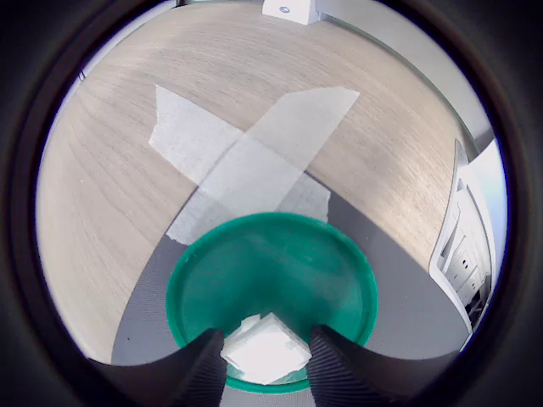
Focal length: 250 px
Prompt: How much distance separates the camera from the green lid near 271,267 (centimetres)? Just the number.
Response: 9

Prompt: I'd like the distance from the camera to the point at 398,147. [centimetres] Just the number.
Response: 10

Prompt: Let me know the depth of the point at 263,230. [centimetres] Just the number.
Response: 9

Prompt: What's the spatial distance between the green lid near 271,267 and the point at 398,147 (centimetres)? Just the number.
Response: 9

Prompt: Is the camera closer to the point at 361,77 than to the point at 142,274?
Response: no

